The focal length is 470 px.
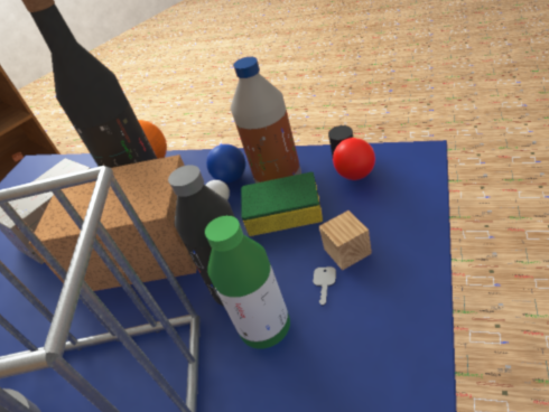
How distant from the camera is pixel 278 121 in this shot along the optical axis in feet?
1.951

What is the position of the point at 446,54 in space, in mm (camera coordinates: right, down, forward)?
(811, -716, 2171)

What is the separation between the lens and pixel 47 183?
1.260 ft

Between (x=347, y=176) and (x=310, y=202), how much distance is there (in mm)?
76

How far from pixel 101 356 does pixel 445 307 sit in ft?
1.222

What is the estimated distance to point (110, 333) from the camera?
0.521 metres

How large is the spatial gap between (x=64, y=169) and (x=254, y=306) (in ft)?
1.334

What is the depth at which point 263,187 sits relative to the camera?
0.617 m

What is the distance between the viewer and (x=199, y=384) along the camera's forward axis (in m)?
0.469

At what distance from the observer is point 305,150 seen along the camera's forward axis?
716 mm

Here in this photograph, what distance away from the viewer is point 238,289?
0.415m

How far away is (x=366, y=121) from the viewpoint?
75.39 inches

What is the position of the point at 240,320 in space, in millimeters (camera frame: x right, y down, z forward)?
(-32, 110, 451)

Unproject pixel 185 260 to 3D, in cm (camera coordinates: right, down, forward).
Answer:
(-10.6, 6.5, 56.4)

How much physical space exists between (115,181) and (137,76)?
255.1cm

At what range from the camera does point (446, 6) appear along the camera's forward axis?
2553 mm
